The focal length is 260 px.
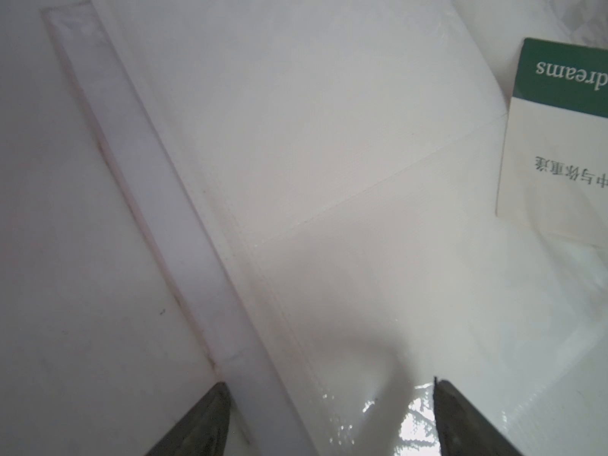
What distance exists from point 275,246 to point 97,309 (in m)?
0.072

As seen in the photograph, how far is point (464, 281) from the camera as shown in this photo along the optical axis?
128 mm

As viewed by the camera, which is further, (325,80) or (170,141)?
(325,80)

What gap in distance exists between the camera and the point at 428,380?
11.6 centimetres

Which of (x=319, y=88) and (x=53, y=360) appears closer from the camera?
(x=53, y=360)

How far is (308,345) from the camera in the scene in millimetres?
111

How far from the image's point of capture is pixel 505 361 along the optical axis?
4.88 inches

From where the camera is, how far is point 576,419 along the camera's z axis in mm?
126

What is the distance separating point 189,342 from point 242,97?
105mm

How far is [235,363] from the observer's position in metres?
0.104

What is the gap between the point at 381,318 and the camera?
0.387 feet

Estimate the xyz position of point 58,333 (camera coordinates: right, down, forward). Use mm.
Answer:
(-92, 37, 94)

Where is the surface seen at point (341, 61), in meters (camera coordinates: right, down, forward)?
(0.020, -0.083, 0.138)

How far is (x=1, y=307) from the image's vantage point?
0.303ft

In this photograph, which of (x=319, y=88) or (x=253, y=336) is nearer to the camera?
(x=253, y=336)

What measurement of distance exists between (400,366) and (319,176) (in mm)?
90

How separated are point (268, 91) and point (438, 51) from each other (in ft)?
0.364

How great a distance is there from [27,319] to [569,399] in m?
0.244

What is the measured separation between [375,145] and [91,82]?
0.133 meters

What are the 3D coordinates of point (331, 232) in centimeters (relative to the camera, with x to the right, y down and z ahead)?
(1.3, 0.2, 11.9)

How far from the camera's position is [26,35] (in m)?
0.112
